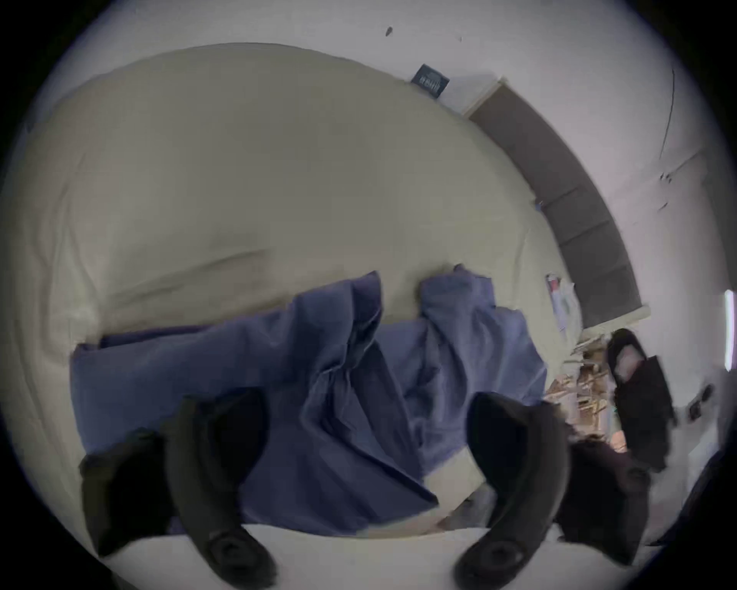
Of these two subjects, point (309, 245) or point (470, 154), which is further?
point (470, 154)

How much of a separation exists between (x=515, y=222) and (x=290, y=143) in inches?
19.29

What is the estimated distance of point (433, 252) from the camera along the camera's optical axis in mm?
217

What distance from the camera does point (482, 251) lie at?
282mm

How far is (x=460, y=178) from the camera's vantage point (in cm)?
33.5

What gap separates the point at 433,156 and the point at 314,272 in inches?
12.31

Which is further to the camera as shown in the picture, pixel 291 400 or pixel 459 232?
pixel 459 232

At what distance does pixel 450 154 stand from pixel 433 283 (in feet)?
1.11

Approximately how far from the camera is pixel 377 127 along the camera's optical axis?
257 mm

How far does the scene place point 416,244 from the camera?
0.680ft

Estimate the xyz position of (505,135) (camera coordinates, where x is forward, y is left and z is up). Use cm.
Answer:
(65.4, -59.7, 70.3)

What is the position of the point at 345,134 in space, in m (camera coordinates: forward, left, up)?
(0.212, 0.028, 0.192)

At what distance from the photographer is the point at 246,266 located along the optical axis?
0.12 metres

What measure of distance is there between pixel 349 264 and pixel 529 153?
0.97m

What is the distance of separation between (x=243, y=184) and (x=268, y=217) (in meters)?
0.04

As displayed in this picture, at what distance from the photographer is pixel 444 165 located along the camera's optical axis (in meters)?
0.32

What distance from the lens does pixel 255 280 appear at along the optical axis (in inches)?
4.83

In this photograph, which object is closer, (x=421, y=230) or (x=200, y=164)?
(x=200, y=164)

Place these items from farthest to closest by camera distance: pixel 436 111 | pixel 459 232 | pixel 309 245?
1. pixel 436 111
2. pixel 459 232
3. pixel 309 245

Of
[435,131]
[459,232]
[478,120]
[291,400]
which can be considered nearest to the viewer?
[291,400]

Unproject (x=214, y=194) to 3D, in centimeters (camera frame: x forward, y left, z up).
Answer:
(11.9, 11.0, 7.2)

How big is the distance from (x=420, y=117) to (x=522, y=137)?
2.041 feet

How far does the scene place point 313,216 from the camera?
0.513 ft
